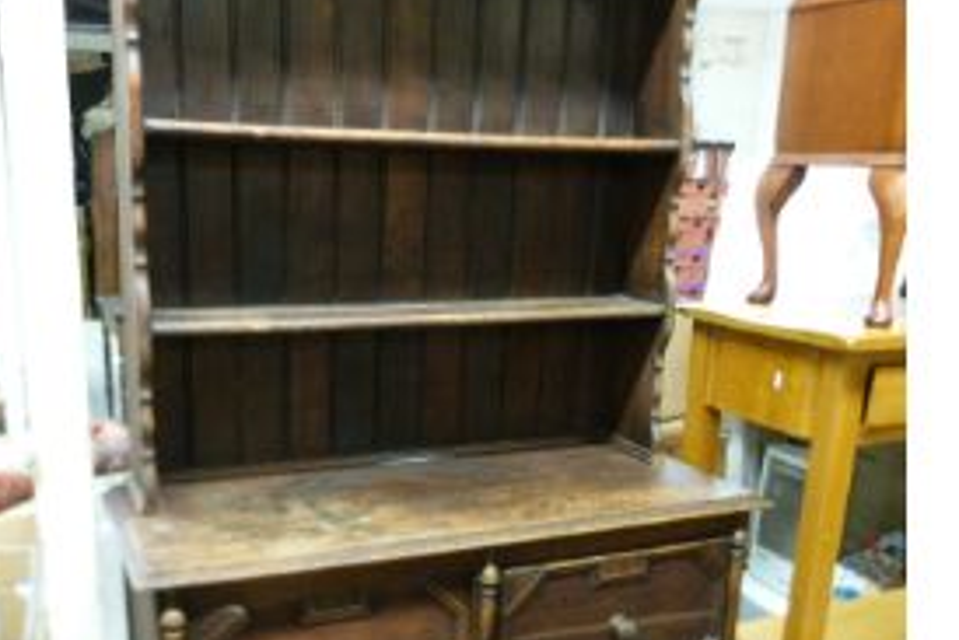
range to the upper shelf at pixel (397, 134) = 2.36 meters.
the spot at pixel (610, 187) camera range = 2.78 meters.
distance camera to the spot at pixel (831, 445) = 2.50 meters.
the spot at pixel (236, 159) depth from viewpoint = 2.47 meters.
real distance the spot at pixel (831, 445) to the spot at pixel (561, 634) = 0.68 meters.
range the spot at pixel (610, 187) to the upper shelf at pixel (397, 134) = 0.64 meters.
